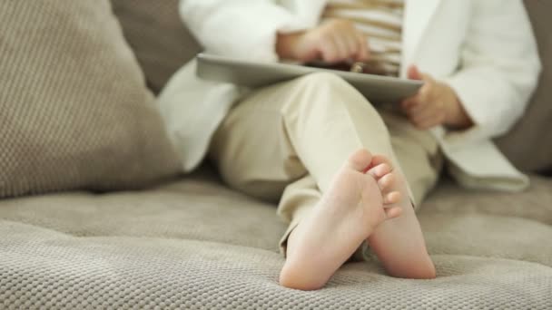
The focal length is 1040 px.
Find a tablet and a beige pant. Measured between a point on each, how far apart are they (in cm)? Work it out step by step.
Tablet: at (292, 72), depth ≈ 114.9 cm
Beige pant: at (313, 142), depth ≈ 103.9 cm
Difference in the image plane ≈ 8.1 cm
Depth difference = 114.9 − 103.9 = 11.0 cm
Total distance = √(difference in the image plane² + depth difference²) = √(8.1² + 11.0²) = 13.7 cm
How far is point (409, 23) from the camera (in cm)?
131.5
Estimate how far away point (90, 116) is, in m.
1.14
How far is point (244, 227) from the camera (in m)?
1.07
